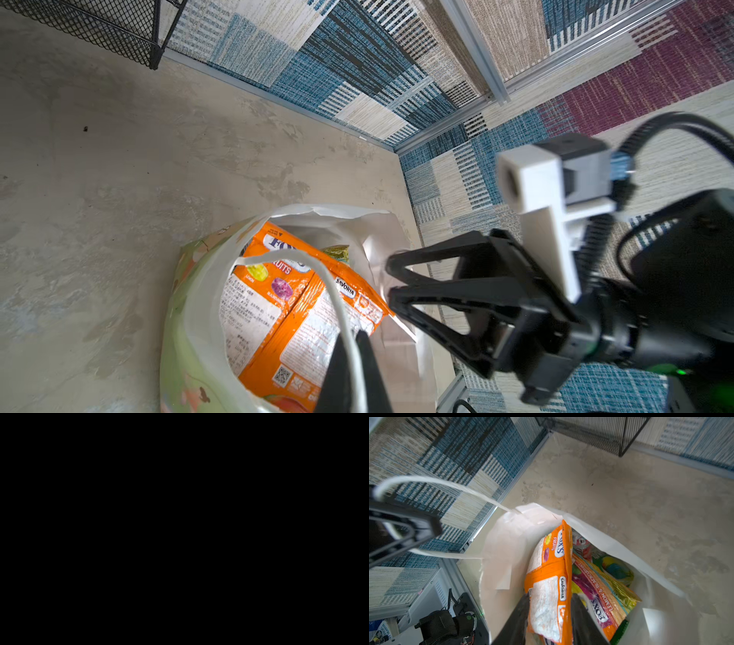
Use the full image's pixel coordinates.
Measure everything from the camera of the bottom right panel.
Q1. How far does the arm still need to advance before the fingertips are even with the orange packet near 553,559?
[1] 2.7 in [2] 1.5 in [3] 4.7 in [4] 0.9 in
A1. 1

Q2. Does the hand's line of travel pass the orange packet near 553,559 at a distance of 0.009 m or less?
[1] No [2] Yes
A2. 1

